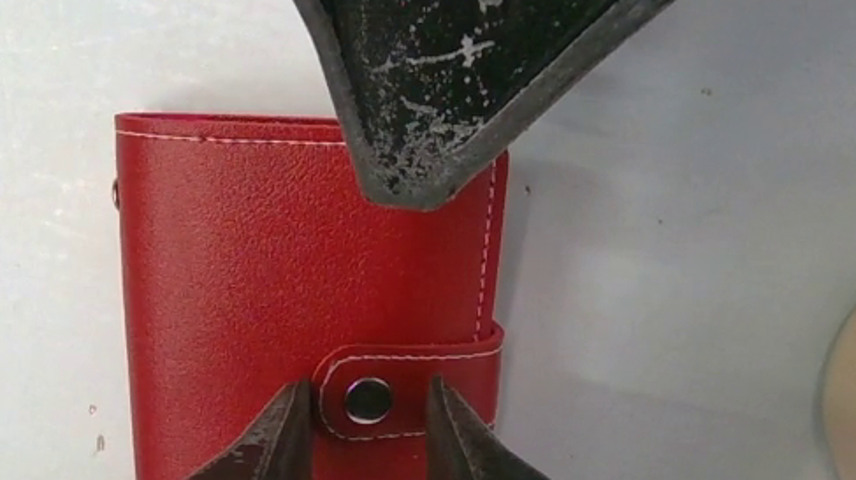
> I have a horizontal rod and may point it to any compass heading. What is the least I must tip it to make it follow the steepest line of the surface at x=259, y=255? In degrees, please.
approx. 2°
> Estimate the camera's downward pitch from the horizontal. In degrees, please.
approx. 76°
